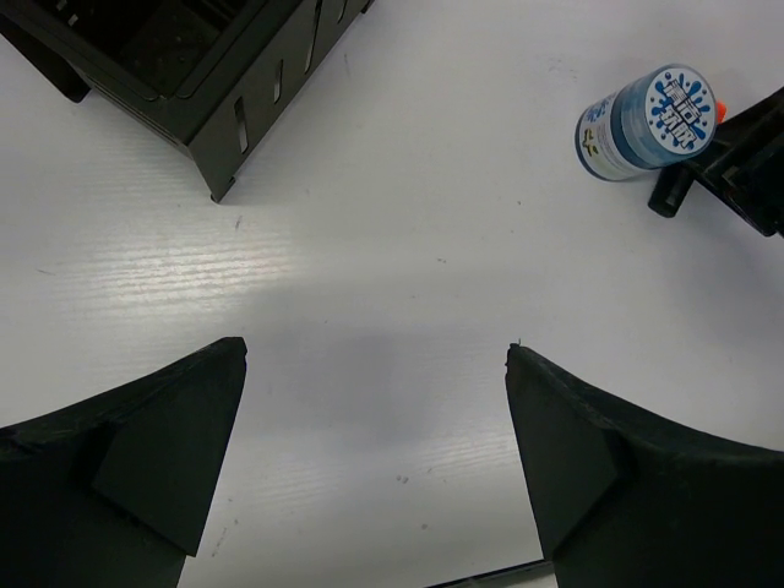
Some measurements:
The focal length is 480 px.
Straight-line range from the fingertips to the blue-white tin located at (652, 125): twenty-eight centimetres.
